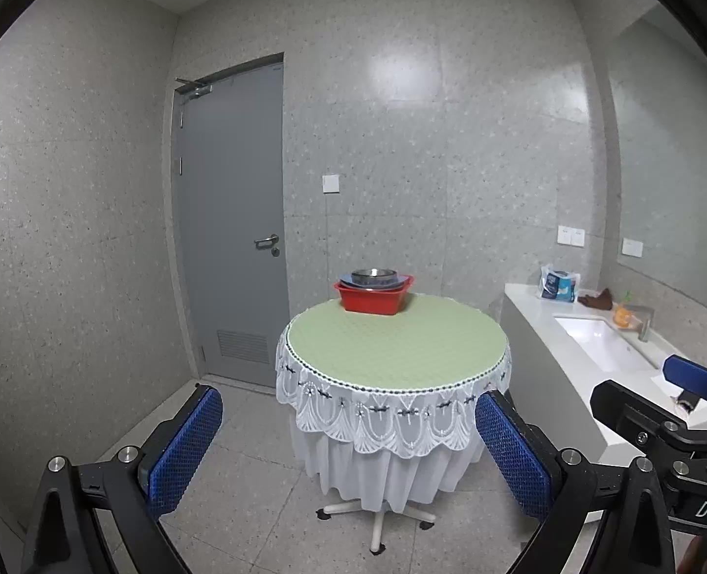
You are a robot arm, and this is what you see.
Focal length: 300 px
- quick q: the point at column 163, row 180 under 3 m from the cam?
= yes
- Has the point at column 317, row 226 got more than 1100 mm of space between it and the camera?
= yes
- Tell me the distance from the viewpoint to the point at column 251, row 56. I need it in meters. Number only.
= 1.469
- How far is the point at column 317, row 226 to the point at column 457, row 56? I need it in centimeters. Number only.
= 126.9
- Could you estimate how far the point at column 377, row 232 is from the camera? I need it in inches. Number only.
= 65.3
